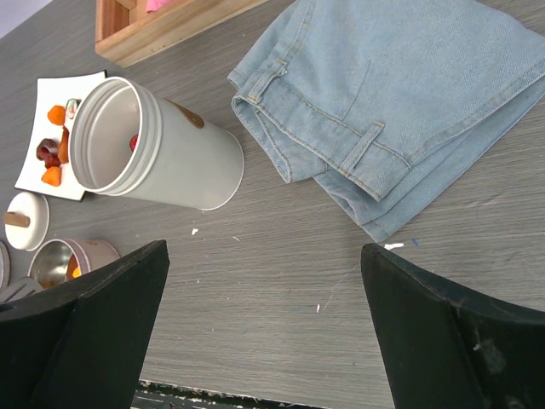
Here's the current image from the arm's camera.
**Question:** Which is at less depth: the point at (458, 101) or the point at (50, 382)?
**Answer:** The point at (50, 382).

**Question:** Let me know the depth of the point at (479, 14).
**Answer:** 27.6 centimetres.

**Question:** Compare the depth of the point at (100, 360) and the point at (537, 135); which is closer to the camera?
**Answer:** The point at (100, 360).

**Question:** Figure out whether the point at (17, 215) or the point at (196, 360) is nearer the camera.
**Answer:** The point at (196, 360).

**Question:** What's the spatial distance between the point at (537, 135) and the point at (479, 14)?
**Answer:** 11.1 centimetres.

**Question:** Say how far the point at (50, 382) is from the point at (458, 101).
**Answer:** 31.4 centimetres.

